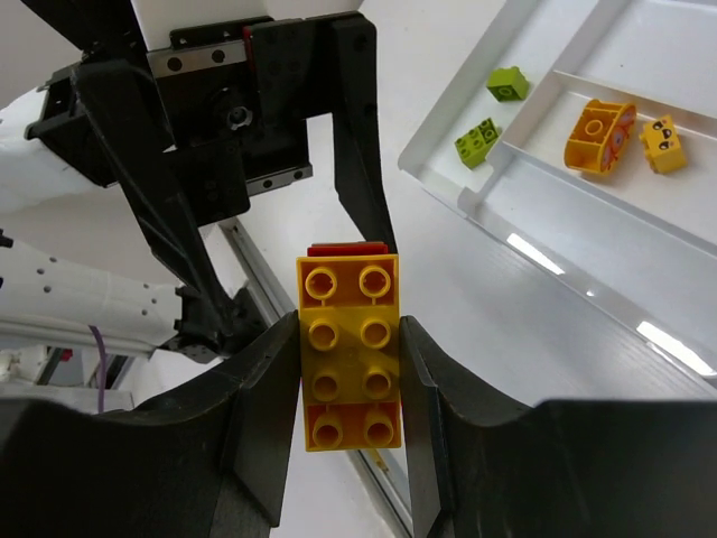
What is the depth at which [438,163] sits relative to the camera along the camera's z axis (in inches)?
20.70

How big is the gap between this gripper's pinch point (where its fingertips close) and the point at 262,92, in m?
0.136

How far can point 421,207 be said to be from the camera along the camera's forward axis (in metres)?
0.524

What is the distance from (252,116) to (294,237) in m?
0.455

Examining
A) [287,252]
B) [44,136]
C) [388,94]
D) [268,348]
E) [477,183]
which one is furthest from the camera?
[287,252]

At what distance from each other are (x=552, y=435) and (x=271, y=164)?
253 millimetres

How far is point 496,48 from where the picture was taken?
49.9 centimetres

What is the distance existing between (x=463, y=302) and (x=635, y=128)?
0.722 ft

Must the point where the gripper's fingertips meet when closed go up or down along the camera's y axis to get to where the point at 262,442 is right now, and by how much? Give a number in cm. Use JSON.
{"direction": "down", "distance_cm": 1.7}

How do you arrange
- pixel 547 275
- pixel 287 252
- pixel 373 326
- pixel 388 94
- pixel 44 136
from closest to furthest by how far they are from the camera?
1. pixel 373 326
2. pixel 44 136
3. pixel 547 275
4. pixel 388 94
5. pixel 287 252

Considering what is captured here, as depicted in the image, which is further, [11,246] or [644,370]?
[11,246]

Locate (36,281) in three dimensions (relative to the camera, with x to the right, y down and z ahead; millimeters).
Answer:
(-329, 16, 431)

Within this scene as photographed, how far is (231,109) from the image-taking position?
22.6cm

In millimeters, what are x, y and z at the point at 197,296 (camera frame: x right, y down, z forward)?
(-220, 40, 567)

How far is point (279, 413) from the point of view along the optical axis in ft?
0.349

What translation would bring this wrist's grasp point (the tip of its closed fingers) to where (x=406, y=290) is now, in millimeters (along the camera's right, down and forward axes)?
(49, 10, 357)

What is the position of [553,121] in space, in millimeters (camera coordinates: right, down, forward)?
(185, -144, 436)

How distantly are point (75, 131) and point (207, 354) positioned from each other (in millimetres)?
380

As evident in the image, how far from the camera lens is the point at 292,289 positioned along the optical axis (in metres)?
0.649

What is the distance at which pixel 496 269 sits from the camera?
0.436 m

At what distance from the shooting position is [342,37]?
20.6 centimetres

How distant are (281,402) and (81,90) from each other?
0.149 metres

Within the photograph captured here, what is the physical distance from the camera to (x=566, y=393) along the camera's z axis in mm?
362

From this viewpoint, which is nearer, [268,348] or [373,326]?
[268,348]

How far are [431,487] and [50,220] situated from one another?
2.723 feet

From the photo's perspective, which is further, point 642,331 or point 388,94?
point 388,94

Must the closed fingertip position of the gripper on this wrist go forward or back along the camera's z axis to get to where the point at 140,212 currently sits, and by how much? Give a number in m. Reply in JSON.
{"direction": "forward", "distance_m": 0.065}
